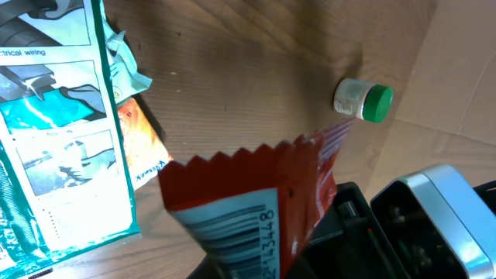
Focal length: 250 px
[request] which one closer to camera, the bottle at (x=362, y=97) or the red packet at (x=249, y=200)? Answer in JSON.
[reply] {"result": "red packet"}
